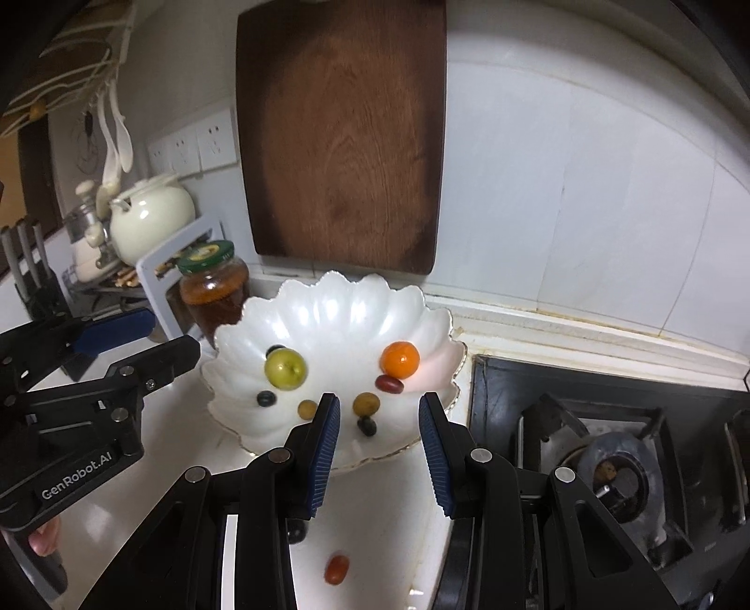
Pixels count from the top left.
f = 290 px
<question>Which lies at the greater depth: the dark red fruit at (388, 384) or the white scalloped dish?</question>
<answer>The white scalloped dish.</answer>
<question>What is the depth value of the orange fruit at (399, 360) (cm)?</question>
<answer>31.5 cm.</answer>
<question>Is the green fruit at (284, 369) farther from the camera than the small red fruit at (336, 568), or is it the other way around?</question>
<answer>The green fruit.</answer>
<question>Now find how far the orange fruit at (399, 360) is from the gas stove at (609, 460). Answer in cm.</question>
<answer>25.4 cm.</answer>
<question>Width of the green fruit at (284, 369) please. Answer in cm.</question>
<answer>5.0 cm.</answer>
